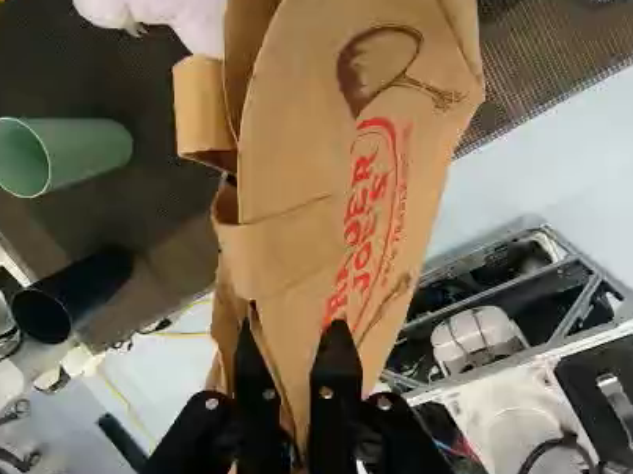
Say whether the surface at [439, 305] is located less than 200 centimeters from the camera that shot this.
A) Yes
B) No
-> A
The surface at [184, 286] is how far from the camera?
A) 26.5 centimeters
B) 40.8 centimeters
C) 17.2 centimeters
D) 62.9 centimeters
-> D
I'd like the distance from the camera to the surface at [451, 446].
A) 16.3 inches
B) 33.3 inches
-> B
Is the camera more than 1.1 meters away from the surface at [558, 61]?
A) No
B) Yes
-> A
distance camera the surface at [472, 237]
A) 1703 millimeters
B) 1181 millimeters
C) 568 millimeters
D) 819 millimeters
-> B
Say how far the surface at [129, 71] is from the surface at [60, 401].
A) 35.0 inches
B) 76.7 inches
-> B
